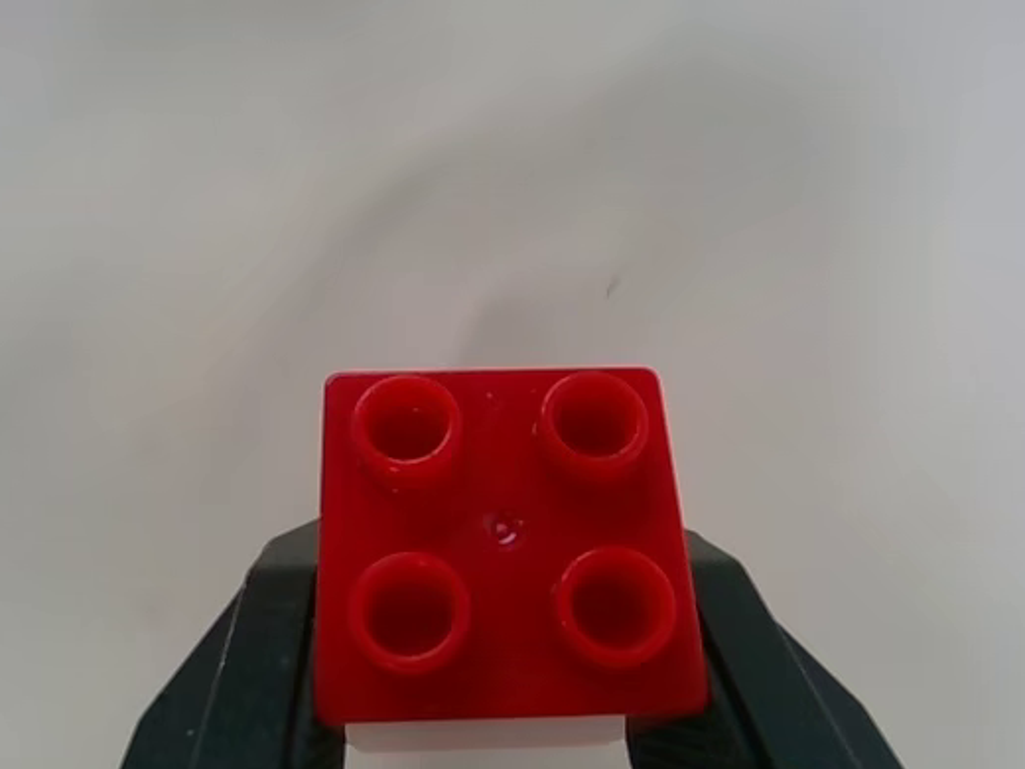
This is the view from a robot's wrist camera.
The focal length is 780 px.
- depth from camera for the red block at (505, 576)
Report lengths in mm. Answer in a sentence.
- The red block at (505, 576) sits about 68 millimeters away.
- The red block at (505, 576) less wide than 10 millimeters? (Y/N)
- N
